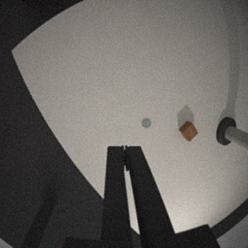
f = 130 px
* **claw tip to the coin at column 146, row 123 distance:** 20.5 centimetres
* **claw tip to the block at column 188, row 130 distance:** 24.5 centimetres
